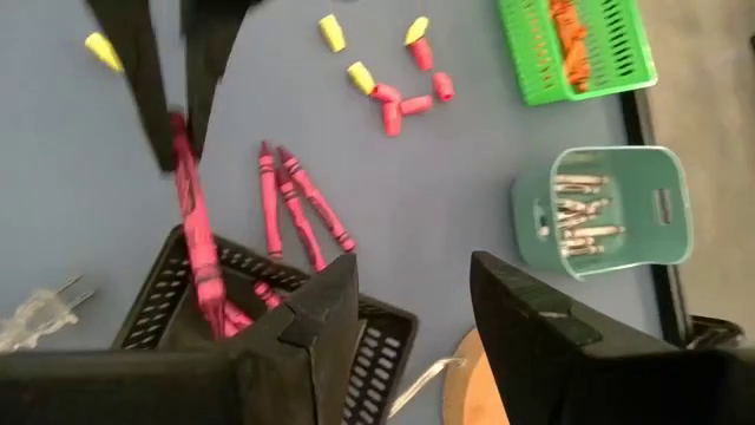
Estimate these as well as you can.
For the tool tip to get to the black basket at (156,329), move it 0.139 m to the left, 0.087 m down and 0.087 m forward.
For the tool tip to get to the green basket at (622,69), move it 0.224 m to the right, 0.055 m up and 0.294 m forward.
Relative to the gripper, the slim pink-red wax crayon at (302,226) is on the left.
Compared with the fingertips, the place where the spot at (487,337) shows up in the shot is lower.
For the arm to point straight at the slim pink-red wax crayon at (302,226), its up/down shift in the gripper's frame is 0.049 m down.
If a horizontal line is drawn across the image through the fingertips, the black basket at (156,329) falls below it.
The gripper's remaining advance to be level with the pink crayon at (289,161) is 0.170 m.
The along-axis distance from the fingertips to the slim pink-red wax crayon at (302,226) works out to 0.154 m.
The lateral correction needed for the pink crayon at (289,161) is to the left.
